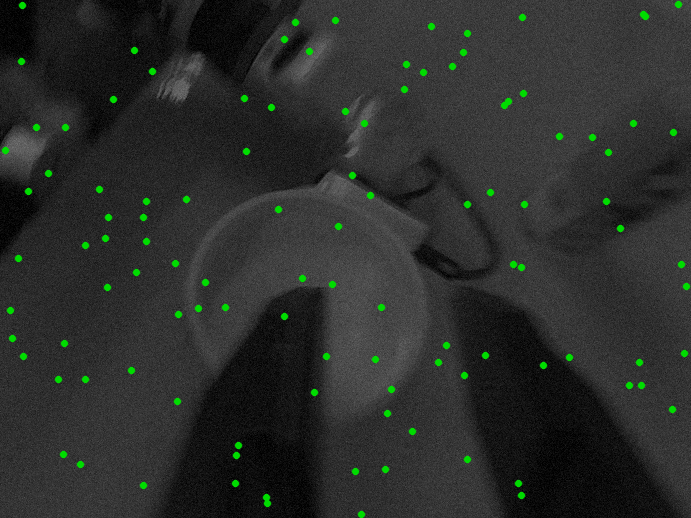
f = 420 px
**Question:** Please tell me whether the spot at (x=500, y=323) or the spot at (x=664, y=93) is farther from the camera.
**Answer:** The spot at (x=664, y=93)

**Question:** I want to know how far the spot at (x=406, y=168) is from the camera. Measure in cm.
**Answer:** 24.9cm

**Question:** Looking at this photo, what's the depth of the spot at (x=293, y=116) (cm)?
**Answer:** 25.2cm

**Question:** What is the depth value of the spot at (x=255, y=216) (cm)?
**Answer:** 13.1cm

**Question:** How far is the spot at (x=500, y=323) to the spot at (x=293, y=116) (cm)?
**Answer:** 20.8cm

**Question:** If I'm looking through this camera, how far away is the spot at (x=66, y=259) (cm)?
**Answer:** 24.4cm

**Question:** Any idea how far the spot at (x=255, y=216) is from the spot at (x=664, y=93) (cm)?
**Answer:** 23.6cm

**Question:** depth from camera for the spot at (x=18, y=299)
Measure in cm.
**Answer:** 22.9cm

